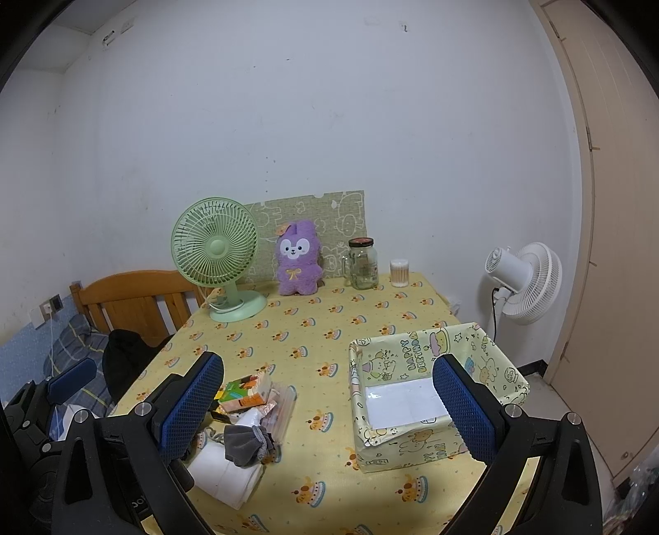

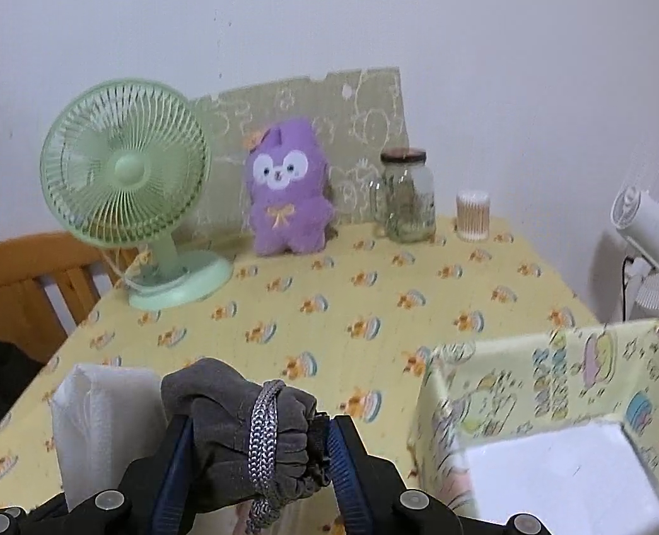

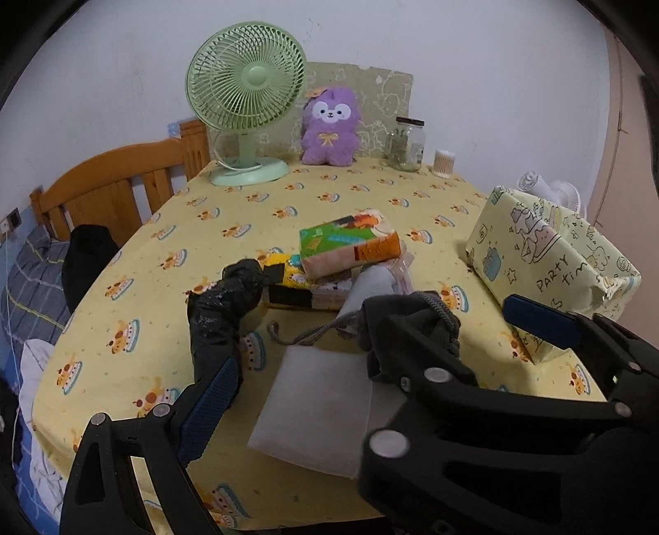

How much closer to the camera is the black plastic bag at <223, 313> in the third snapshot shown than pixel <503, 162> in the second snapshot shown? 52.9 centimeters
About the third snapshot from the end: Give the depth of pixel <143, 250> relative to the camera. 81.9 centimeters
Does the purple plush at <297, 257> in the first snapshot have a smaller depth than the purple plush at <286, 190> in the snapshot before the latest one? no
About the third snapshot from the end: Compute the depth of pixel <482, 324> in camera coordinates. 92.5 centimeters
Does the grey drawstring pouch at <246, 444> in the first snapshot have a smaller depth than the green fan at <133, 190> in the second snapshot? yes
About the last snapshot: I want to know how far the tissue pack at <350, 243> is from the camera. 17.1 centimeters
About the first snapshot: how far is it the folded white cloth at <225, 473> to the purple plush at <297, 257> 59.3 centimeters
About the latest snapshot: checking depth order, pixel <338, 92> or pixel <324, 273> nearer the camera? pixel <324, 273>
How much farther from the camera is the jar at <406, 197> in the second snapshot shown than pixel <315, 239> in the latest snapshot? 40.2 centimeters
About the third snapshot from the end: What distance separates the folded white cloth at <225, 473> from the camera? 21.9 centimeters
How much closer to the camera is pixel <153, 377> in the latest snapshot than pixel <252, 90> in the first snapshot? 47.9 centimeters
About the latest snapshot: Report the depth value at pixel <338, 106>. 49.6 centimeters
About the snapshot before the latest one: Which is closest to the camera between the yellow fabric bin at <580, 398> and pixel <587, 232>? the yellow fabric bin at <580, 398>
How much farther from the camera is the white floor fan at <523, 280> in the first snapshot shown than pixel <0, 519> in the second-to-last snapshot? 59.1 centimeters
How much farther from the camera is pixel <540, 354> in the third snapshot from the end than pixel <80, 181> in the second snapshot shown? 61.7 centimeters
